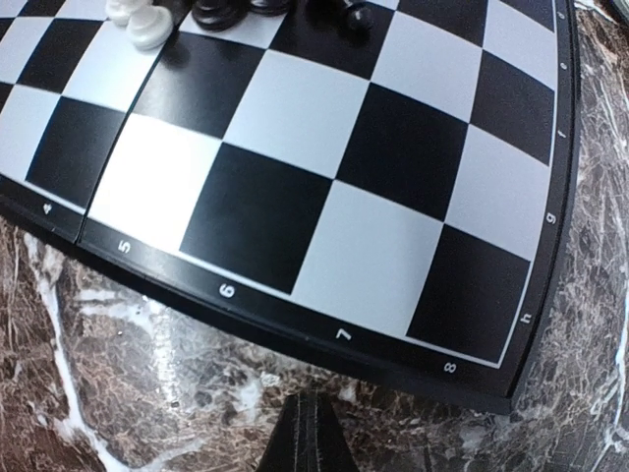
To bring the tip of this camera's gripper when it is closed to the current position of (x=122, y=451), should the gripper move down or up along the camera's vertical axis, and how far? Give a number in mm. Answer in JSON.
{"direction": "down", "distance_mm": 26}

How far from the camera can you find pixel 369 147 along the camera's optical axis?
8.6 cm

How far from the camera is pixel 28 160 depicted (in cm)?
8.5

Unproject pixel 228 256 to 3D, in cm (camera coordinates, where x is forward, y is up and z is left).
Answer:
(8.3, -0.5, 1.9)

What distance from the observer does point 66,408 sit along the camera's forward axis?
93mm

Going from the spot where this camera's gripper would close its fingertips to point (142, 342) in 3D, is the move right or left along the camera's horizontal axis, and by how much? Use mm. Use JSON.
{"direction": "left", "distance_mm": 53}

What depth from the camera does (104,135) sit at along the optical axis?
8.6cm

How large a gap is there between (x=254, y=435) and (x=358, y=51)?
0.122m

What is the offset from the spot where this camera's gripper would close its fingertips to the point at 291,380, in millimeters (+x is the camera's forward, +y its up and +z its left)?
(3, 8, 5)

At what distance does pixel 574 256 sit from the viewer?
0.102m

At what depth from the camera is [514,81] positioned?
8.9 cm

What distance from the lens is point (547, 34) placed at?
0.091 meters

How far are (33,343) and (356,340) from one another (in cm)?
11.8

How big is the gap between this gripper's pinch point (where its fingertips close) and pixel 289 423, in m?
0.020

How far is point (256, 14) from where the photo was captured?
87mm

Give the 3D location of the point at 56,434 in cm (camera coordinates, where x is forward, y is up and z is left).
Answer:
(9.2, -7.8, 9.8)

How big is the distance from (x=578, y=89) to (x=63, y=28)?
196 millimetres

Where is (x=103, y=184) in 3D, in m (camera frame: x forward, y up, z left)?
(0.085, 0.015, 0.058)

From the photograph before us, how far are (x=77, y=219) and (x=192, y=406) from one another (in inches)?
2.69

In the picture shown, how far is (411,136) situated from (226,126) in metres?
0.050

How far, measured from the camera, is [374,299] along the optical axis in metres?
0.083

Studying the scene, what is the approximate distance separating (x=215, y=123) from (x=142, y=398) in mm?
90
